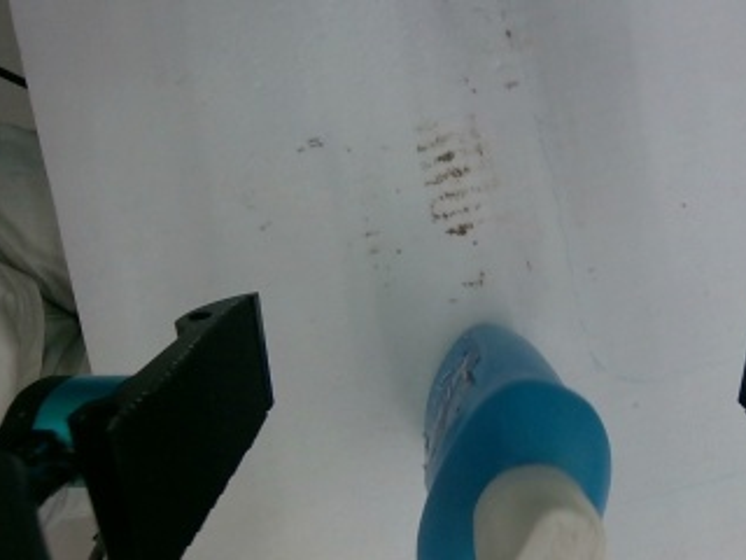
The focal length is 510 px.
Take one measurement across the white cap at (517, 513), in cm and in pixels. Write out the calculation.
Actual span: about 3.1 cm
Edges: (474, 513), (597, 513)
Span in pixels = 597 - 474 = 123 px
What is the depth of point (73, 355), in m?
0.437
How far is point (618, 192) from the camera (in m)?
0.315
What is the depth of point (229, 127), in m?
0.310
